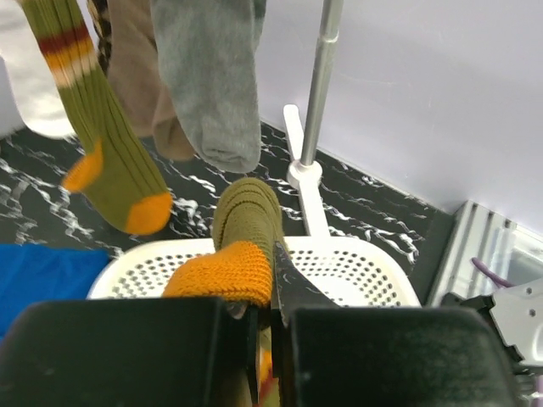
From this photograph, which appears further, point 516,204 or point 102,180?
point 516,204

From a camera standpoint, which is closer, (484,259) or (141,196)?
(141,196)

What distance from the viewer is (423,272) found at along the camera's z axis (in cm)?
51.2

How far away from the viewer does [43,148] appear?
57.1 centimetres

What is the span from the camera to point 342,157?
702mm

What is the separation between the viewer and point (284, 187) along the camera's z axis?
22.80 inches

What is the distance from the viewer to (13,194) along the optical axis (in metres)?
0.506

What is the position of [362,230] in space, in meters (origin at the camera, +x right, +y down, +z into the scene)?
(0.147, 0.038, 0.541)

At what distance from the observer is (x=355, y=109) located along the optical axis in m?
0.618

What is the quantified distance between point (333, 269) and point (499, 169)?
34.0 cm

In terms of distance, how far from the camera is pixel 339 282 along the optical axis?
461 mm

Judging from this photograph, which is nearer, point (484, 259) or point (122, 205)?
point (122, 205)

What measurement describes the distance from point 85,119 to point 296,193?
37.9 cm

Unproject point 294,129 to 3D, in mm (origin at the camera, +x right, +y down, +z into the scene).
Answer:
(44, -153, 654)

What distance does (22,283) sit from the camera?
0.416 meters

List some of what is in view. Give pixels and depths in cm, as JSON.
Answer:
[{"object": "olive-green sock", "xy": [244, 222], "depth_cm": 12.4}]

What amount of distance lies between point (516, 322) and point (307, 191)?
1.095 ft

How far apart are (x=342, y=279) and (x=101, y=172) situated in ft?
1.076
